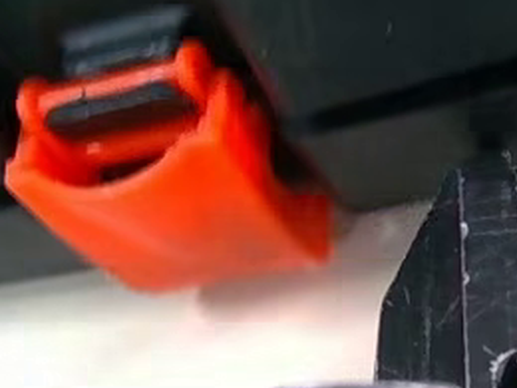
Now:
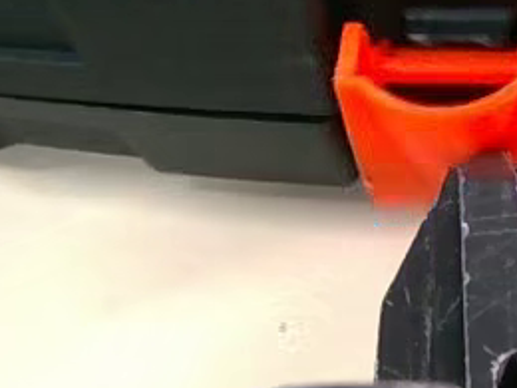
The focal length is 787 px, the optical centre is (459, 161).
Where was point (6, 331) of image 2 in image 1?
out of view
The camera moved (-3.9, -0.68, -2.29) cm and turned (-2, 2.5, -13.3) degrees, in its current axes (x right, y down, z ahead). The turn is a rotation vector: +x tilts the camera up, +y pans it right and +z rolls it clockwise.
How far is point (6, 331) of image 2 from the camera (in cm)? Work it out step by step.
In image 1: out of view, so can't triangulate
Depth by eye ≈ 13.3 cm
